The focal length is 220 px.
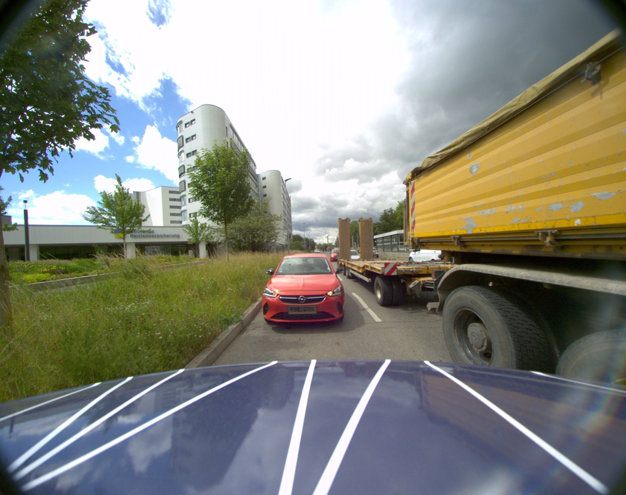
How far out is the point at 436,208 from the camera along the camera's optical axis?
2.74 metres

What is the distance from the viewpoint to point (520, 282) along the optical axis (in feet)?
7.30

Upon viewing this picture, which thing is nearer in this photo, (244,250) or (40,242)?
(244,250)

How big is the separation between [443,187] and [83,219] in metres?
20.8

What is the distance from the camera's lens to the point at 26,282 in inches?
383

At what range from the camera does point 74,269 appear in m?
12.5

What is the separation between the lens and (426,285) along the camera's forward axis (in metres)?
5.11

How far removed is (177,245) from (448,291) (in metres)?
48.9

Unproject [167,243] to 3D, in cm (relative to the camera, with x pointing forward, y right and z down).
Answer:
(4122, -2755, -112)

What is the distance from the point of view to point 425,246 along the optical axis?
10.7ft

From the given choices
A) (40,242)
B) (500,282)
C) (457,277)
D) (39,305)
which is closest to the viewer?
(500,282)

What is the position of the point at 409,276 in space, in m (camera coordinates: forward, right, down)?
(5.23, 2.26, 0.63)

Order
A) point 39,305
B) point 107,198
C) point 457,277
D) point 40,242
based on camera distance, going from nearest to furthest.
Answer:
point 457,277 → point 39,305 → point 107,198 → point 40,242

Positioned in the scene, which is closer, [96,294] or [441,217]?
[441,217]

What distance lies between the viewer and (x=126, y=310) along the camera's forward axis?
4929 millimetres

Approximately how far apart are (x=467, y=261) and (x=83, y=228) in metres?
43.6

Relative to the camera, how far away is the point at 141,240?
33476 millimetres

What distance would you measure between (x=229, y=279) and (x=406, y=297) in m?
5.68

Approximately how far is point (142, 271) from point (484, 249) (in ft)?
27.3

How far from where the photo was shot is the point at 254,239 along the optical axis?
19527 mm

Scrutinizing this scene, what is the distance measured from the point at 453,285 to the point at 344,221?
12038 mm

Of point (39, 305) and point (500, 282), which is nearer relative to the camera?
point (500, 282)

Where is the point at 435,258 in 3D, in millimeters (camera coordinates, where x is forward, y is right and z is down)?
(3028, 1664, 119)
